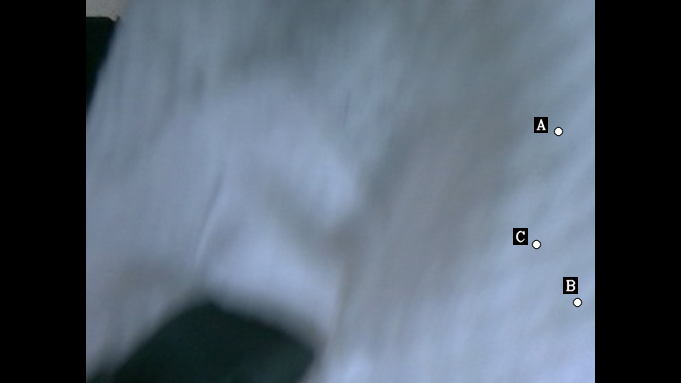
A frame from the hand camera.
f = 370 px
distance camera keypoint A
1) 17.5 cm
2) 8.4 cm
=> 2) 8.4 cm
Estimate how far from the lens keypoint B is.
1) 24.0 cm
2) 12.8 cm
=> 2) 12.8 cm
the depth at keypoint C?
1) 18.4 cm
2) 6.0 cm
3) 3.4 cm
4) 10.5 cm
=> 4) 10.5 cm
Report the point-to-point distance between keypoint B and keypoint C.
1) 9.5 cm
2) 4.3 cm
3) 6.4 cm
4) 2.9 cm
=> 2) 4.3 cm
